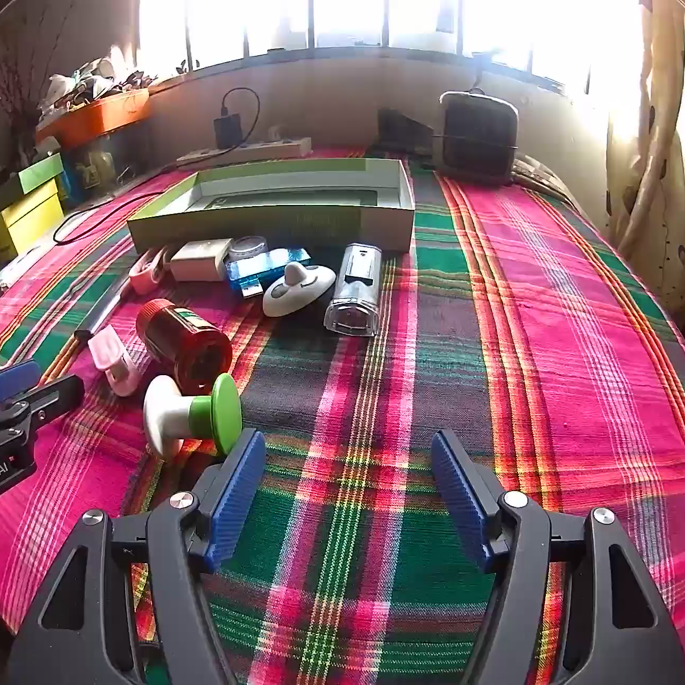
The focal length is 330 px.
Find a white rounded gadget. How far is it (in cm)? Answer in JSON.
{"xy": [301, 284], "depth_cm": 16.5}
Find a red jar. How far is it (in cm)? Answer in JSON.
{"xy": [178, 339], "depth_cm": 12.5}
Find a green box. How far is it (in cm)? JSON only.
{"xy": [240, 198], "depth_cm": 31.7}
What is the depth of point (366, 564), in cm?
9.2
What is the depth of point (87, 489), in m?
0.10
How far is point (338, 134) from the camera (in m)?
0.53
